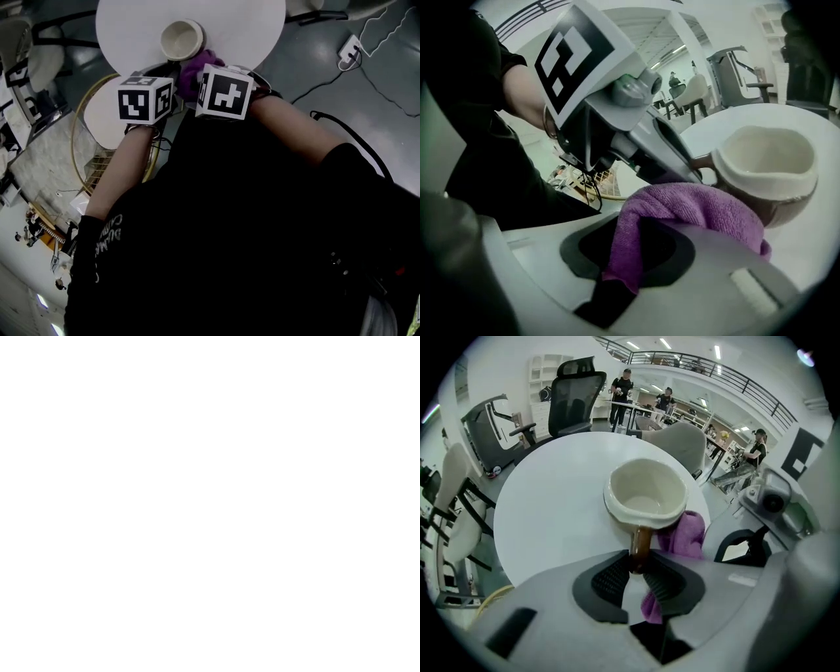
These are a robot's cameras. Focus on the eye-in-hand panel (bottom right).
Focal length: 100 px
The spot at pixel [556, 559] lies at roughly 101mm from the camera.
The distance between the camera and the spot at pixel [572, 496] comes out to 161mm.
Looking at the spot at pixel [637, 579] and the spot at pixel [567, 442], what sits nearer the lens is the spot at pixel [637, 579].
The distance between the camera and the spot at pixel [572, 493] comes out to 164mm.
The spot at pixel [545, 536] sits 112mm from the camera.
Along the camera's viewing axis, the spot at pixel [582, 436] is 284mm out.
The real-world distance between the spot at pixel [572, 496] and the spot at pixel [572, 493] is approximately 6mm.
